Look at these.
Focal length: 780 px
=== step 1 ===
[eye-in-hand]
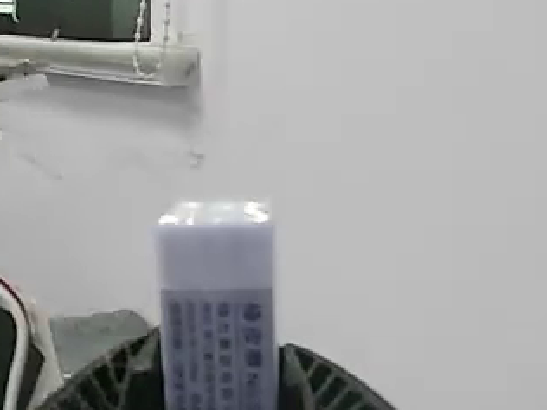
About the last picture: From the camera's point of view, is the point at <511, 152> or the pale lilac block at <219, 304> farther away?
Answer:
The point at <511, 152>
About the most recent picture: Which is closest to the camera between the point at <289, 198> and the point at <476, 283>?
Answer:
The point at <476, 283>
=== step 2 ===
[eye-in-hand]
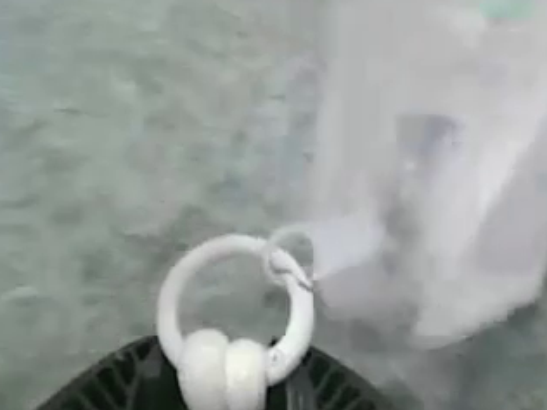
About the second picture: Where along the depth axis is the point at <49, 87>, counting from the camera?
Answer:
28.7 centimetres
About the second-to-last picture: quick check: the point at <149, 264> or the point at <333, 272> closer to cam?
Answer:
The point at <333, 272>
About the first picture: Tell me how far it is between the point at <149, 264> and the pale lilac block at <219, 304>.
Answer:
63.0 centimetres
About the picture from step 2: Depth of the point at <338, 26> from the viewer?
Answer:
33.8 centimetres
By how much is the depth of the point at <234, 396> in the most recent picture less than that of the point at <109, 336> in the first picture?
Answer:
59.9 centimetres
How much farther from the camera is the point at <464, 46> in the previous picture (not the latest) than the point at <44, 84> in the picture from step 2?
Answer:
20.3 centimetres
